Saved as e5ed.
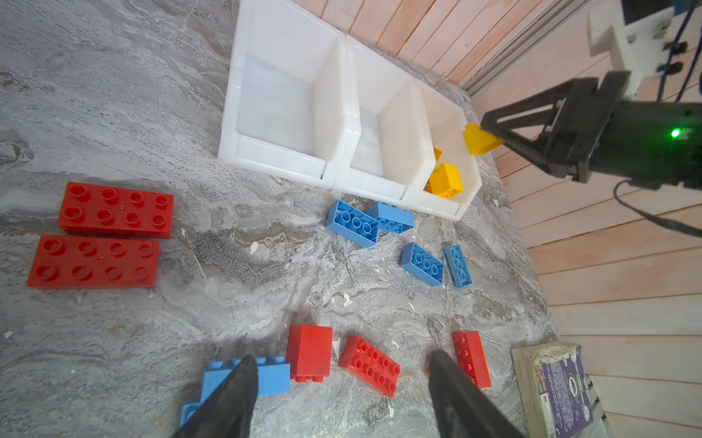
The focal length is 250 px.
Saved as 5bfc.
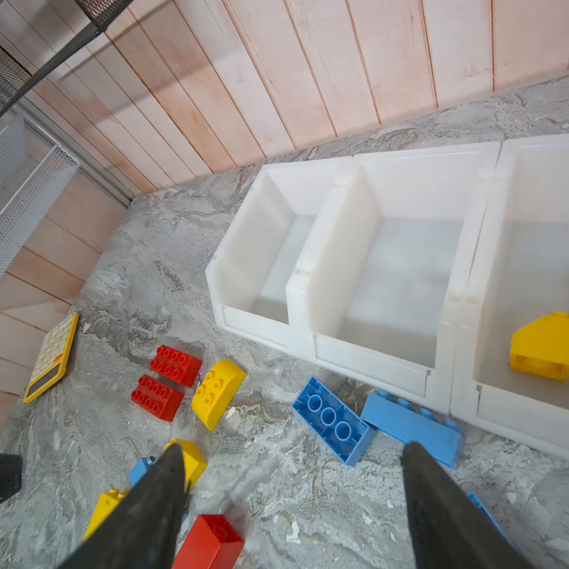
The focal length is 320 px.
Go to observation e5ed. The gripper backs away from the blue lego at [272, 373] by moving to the right.
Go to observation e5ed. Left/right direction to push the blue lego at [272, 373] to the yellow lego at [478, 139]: right.
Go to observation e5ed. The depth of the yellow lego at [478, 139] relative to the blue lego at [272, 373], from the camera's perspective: farther.
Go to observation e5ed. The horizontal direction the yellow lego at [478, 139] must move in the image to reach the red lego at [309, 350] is left.
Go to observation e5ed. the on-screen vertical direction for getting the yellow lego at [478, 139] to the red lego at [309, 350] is down
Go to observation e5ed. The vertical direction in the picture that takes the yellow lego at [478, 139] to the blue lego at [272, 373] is down.
